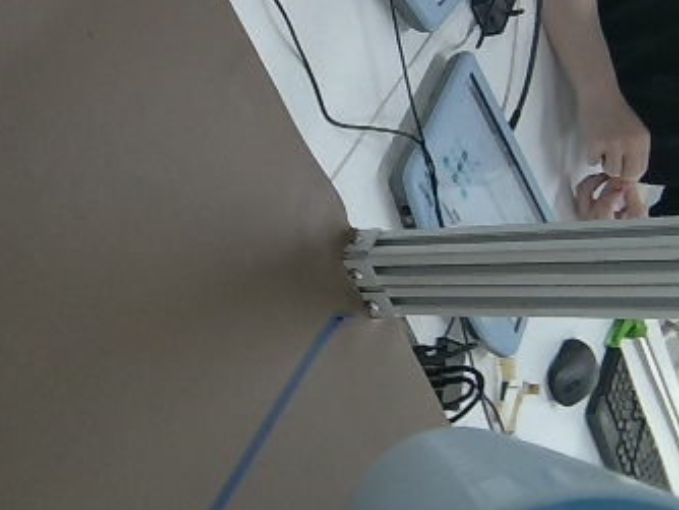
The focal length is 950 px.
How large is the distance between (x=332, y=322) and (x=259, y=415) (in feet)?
0.326

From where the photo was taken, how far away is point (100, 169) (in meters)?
0.515

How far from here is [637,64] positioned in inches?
54.18

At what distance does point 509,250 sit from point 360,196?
1.007 feet

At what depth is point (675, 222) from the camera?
1.890 ft

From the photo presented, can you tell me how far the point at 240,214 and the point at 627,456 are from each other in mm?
1019

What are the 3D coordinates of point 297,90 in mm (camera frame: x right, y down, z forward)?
(-37, -147, 835)

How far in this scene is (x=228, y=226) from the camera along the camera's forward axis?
1.967 feet

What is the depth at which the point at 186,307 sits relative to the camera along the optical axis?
566 millimetres

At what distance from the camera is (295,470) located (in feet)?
2.129

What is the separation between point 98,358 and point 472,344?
0.528 meters

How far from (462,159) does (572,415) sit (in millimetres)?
469

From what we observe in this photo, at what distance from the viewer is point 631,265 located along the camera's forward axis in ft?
1.932

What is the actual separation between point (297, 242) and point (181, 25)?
0.172 metres

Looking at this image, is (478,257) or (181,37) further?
(478,257)

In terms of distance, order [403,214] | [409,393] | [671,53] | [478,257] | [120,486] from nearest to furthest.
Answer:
[120,486], [478,257], [409,393], [403,214], [671,53]

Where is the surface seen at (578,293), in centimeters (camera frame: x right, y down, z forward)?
(15.2, 2.4, 62.0)

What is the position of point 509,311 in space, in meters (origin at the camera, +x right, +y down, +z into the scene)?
(0.115, 0.038, 0.655)

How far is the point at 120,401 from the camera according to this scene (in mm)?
523

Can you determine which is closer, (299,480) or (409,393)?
(299,480)

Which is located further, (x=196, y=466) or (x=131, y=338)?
(x=196, y=466)

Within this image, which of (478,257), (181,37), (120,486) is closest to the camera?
(120,486)

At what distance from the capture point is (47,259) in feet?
1.589
